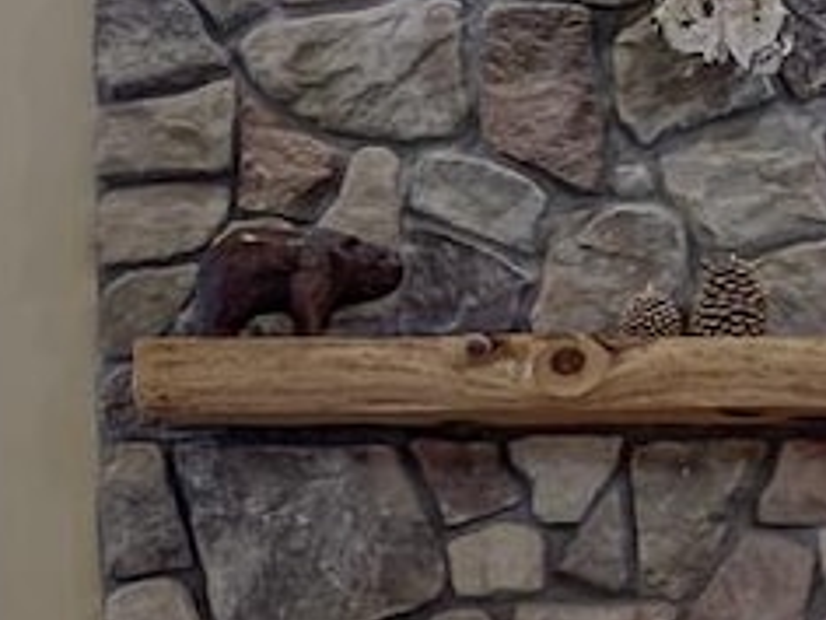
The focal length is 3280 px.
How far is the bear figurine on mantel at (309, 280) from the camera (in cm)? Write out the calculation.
Endpoints: (196, 282), (404, 275)
Actual size ~ 30.7 cm
Size in pixels = sqrt((404 - 196)**2 + (282 - 275)**2) = 208 px
Distance from the camera = focal length * actual size / size in pixels = 3280 * 30.7 / 208 = 484.1 cm
